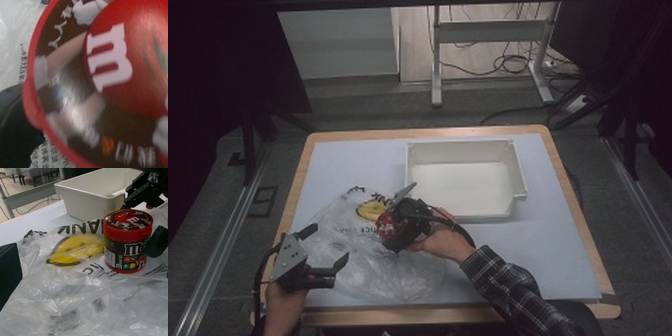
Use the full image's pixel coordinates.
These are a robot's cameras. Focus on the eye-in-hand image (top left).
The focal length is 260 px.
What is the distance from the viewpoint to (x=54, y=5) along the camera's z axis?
7.2 centimetres

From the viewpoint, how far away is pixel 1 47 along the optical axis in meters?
0.13

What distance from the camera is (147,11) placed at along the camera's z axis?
6.1 centimetres

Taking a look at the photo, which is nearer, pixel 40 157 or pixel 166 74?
pixel 166 74

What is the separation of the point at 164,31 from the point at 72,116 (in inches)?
1.14

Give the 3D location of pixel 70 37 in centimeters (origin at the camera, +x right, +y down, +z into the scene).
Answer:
(-0.3, -1.2, 6.6)

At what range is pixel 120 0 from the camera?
0.211 feet

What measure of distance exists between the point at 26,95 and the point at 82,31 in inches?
0.80

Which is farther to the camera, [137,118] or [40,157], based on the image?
[40,157]

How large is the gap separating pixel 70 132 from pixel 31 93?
13 millimetres

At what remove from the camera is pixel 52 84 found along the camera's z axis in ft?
0.21

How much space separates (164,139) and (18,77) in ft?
0.34

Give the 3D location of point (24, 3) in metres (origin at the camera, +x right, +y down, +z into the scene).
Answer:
(-0.030, -0.042, 0.139)

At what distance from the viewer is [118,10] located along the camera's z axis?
6.3 centimetres

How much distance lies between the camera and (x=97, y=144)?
0.06 m

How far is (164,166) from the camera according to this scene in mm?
51

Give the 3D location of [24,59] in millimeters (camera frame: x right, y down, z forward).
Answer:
(-31, -13, 148)

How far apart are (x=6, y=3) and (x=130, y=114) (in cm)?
9.6

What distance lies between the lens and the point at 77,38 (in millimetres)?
65

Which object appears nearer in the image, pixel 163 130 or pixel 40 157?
pixel 163 130

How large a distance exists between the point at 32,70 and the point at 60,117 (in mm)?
15
